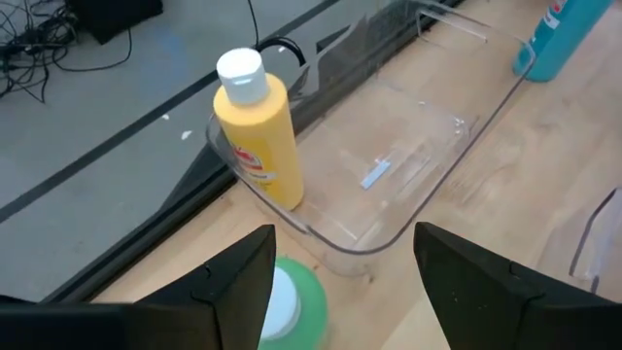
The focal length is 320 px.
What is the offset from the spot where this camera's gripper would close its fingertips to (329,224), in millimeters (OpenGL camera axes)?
(6, -25, -194)

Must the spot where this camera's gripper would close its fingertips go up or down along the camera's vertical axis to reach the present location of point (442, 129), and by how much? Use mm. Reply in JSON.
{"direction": "up", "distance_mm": 74}

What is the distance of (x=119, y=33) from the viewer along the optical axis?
1.983 metres

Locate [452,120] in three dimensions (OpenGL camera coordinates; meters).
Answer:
(0.161, 0.067, -0.363)

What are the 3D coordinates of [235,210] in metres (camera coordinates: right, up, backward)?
(-0.078, -0.033, -0.317)

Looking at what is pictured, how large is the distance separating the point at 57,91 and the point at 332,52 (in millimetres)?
2031

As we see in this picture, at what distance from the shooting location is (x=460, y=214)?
301 millimetres

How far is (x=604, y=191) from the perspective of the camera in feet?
1.000

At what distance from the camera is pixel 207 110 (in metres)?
1.577

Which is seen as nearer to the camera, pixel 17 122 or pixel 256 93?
pixel 256 93

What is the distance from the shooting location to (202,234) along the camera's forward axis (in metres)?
0.304

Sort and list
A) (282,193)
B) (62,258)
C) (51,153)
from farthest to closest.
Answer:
1. (51,153)
2. (62,258)
3. (282,193)

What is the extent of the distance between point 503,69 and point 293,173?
0.320m

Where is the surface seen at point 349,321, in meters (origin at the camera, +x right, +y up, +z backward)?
(0.029, -0.117, -0.257)

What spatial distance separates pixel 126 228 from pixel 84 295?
1.130 m

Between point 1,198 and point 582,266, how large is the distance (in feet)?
6.405

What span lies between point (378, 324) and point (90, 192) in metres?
1.505

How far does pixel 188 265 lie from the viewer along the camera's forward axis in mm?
289

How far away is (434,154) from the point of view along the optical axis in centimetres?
34.0

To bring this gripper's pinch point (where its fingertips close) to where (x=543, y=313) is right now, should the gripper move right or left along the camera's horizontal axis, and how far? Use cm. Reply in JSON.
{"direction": "right", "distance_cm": 2.9}

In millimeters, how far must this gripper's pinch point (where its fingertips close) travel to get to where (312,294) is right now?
45

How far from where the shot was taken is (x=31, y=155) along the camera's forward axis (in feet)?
4.906

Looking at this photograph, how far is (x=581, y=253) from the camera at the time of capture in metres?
0.275

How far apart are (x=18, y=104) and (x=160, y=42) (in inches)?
32.29

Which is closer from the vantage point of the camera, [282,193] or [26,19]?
[282,193]

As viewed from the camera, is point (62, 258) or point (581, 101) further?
point (62, 258)

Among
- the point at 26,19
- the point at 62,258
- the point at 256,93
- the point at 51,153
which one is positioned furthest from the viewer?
the point at 26,19
